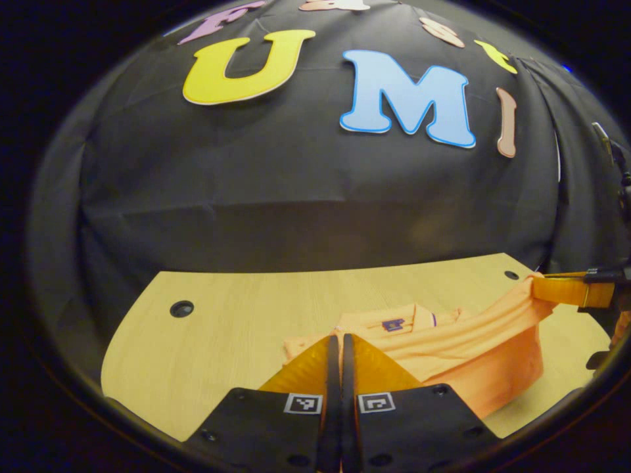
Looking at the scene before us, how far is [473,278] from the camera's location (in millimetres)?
437

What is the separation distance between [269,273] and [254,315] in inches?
6.14

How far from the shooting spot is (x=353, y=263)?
20.73 inches

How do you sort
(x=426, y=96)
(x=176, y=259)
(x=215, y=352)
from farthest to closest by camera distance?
(x=176, y=259), (x=426, y=96), (x=215, y=352)

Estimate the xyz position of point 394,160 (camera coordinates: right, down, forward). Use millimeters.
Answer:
(172, -197, 422)

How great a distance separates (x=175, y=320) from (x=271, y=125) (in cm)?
49.5

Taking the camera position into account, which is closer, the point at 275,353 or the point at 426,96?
the point at 275,353

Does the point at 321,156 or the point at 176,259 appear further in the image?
the point at 176,259

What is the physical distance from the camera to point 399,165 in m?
0.427

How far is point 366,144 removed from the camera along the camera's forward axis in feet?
1.340

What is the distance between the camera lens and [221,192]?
0.438 metres

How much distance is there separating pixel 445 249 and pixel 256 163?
573mm

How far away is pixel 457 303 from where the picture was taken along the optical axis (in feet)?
1.175

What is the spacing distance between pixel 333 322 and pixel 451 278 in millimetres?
338

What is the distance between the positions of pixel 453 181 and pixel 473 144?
0.151 m

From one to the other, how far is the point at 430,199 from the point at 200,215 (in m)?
0.568

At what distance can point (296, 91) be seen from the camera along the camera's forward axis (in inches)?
14.07

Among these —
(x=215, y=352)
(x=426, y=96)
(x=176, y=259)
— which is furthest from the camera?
(x=176, y=259)

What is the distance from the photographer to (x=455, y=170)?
43.5 centimetres

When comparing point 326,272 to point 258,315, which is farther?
point 326,272

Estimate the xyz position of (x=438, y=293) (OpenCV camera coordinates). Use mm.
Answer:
(276, 147, 400)

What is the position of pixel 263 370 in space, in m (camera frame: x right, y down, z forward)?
(-0.083, 0.221, 0.243)

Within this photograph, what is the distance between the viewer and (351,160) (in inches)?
16.57
